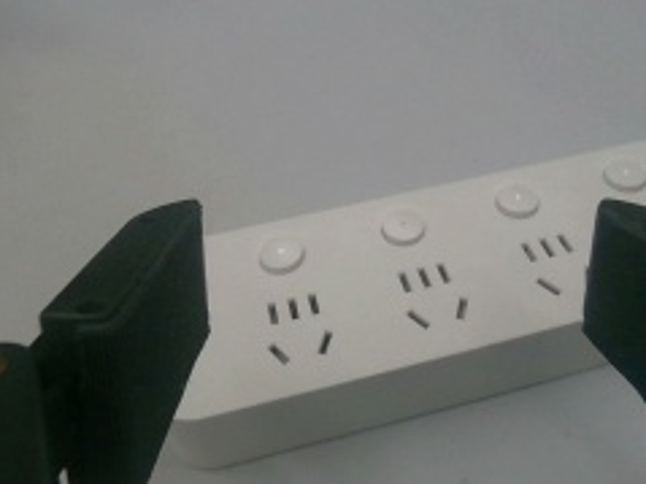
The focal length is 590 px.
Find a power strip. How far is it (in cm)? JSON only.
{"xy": [460, 282], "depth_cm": 18.3}
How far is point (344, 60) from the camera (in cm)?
34.1
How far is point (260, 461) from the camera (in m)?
0.178
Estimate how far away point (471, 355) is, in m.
0.168
